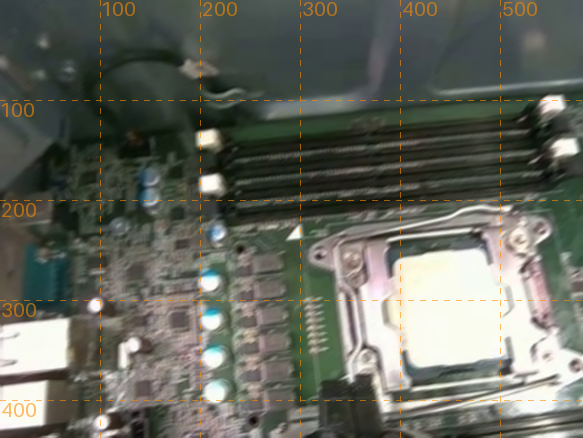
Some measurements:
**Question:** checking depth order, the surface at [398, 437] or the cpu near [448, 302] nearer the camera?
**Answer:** Looks like the surface at [398, 437].

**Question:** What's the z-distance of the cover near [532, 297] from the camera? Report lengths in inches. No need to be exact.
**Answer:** The depth is 8 inches.

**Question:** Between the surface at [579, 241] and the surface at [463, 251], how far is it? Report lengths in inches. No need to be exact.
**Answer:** Close to 2 inches.

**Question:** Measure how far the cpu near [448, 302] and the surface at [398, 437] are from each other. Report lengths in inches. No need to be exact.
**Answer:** It comes to 4 inches.

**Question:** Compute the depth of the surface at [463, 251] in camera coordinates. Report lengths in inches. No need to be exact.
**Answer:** It's about 8 inches away.

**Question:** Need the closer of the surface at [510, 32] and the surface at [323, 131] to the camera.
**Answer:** The surface at [510, 32], I think.

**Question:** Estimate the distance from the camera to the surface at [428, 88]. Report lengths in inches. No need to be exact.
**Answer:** It's 9 inches away.

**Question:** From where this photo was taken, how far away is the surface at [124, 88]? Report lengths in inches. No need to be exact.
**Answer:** 8 inches.

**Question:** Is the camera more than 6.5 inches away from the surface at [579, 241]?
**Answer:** yes

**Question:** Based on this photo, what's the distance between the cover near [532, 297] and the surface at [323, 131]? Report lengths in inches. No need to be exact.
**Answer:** About 4 inches apart.

